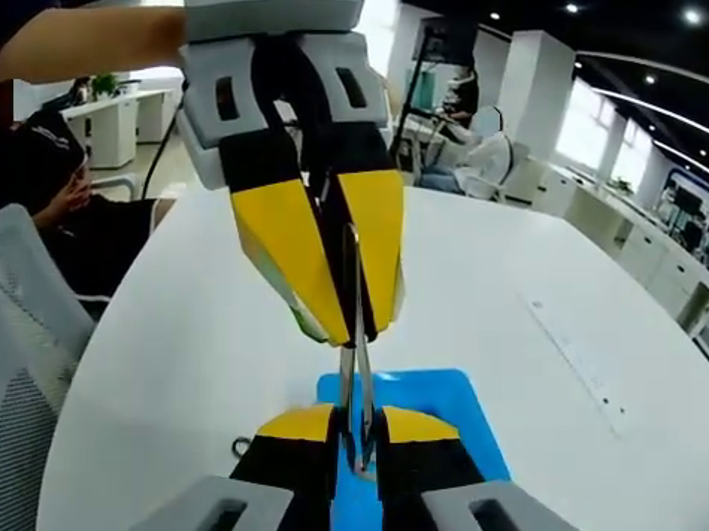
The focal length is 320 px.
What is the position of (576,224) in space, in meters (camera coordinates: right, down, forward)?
(2.154, -0.400, 2.498)

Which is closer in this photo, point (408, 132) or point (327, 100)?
point (327, 100)

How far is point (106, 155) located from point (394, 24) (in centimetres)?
376.2

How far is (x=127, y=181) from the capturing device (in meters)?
0.877

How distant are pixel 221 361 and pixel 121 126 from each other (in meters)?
3.362

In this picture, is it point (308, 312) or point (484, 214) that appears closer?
point (308, 312)

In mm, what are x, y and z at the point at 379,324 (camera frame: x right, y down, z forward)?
(7, 16, 87)

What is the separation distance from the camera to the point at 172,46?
0.137 metres

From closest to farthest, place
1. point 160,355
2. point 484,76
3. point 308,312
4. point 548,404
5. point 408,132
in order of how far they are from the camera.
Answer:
point 308,312, point 160,355, point 548,404, point 408,132, point 484,76

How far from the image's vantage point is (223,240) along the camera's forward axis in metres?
0.435

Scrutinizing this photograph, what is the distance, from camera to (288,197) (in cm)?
8.6

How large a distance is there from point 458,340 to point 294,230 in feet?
1.048

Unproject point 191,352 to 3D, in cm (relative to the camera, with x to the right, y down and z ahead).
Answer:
(-15.6, 8.3, 26.5)

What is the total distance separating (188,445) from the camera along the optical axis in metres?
0.190

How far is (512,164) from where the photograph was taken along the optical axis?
196.7cm

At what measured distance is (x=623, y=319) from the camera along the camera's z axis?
0.468 meters

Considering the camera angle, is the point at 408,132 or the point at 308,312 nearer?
the point at 308,312

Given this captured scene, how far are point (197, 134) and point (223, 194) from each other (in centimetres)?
53.5

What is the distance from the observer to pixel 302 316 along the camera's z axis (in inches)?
3.46

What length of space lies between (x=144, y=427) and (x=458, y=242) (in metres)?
0.575

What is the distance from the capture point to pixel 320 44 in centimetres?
11.3

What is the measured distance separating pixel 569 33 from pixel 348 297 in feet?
15.193

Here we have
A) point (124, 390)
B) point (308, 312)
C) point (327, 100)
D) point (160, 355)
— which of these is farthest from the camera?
point (160, 355)
